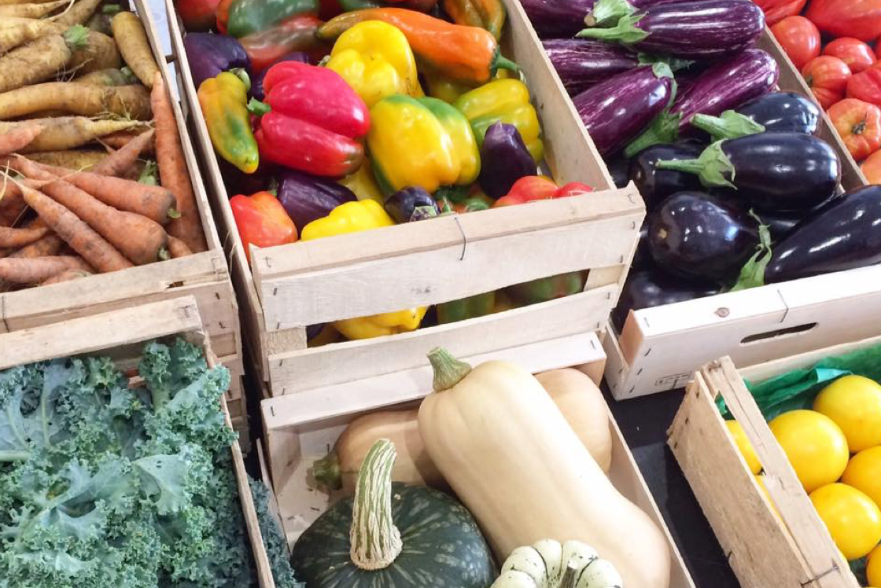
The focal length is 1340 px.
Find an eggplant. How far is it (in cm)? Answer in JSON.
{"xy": [768, 170], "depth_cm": 122.3}
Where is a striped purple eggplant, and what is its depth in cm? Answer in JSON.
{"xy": [713, 96], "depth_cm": 131.4}
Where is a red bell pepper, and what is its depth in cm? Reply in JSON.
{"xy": [311, 120], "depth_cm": 114.2}
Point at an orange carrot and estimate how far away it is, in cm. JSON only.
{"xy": [175, 170], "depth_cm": 113.5}
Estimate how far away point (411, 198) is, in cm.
112.2
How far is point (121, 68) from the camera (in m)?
1.235
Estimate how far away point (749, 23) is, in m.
1.315
